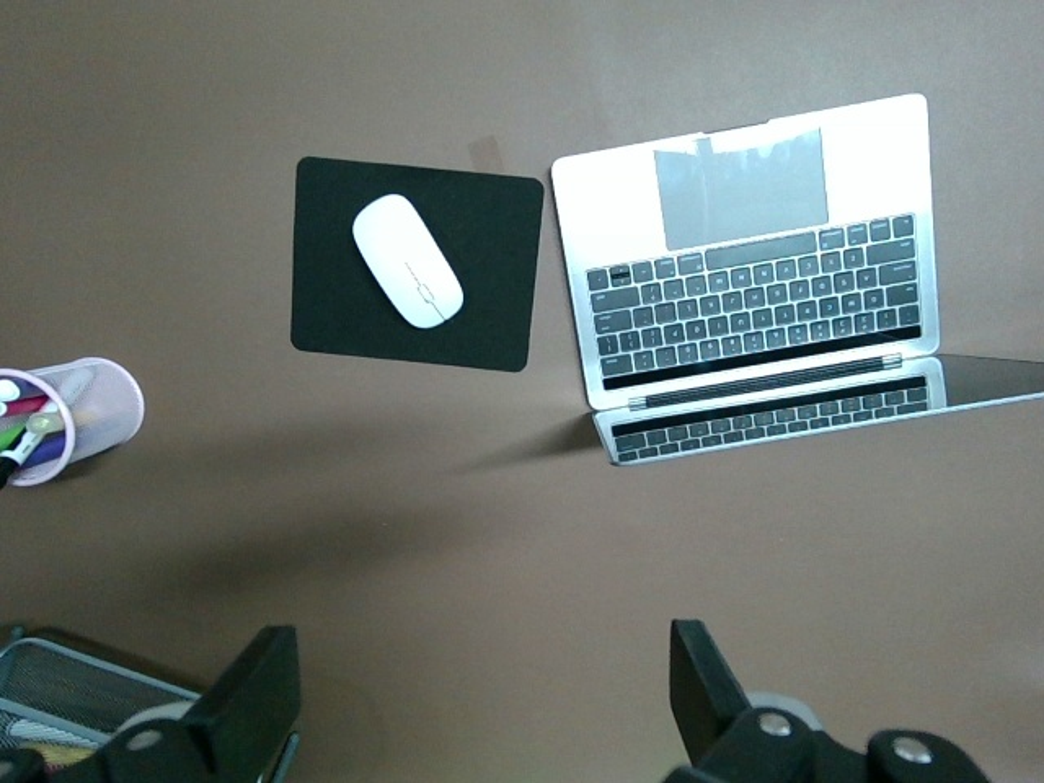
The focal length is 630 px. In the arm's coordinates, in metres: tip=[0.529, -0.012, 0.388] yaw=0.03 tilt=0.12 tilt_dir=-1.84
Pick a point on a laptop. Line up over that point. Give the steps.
Laptop: at (752, 265)
Going straight down, the gripper lands at: (530, 379)
Offset right in the picture ≈ 0.187 m
Offset up in the picture ≈ 0.094 m
Picture right, in the arm's axes = (cos(yaw), sin(yaw)) = (cos(0.03), sin(0.03)) = (1.000, 0.030)
Picture up, in the arm's axes = (-sin(yaw), cos(yaw)) = (-0.030, 1.000)
Move = offset right × picture right + offset up × picture up = 0.187 × (1.000, 0.030) + 0.094 × (-0.030, 1.000) = (0.184, 0.100) m
New position = tip + move = (0.529, -0.012) + (0.184, 0.100) = (0.713, 0.088) m
Distance to move = √(0.184² + 0.100²) = 0.209 m
Lined up before moving (within 0.02 m)? 0.209 ≥ 0.02, so no
